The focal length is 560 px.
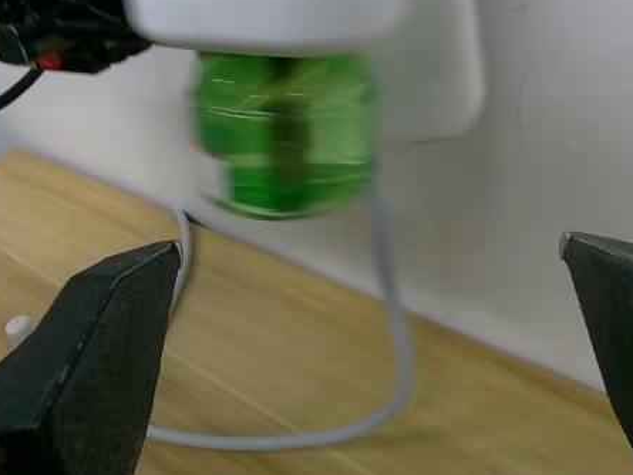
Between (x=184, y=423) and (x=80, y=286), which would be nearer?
(x=80, y=286)

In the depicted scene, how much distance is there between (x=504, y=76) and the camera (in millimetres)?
231

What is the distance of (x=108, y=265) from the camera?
0.085m

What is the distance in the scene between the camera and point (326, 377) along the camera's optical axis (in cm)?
31.8

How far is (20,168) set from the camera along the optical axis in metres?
0.560

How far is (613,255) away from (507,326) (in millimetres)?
238

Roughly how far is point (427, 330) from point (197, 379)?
138mm

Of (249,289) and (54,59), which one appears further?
(249,289)

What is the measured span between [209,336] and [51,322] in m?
0.291

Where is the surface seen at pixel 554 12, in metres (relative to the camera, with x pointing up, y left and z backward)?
(0.086, -0.091, -0.202)

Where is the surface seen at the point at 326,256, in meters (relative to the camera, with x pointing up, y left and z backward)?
(-0.012, -0.007, -0.374)

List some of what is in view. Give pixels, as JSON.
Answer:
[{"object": "bottle", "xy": [286, 134]}]

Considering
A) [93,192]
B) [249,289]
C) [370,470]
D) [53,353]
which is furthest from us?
[93,192]

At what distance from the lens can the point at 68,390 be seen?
63 millimetres

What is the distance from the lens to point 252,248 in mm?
403

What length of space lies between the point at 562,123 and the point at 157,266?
0.198 m

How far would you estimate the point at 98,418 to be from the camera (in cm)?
6.9

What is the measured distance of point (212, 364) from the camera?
1.115ft
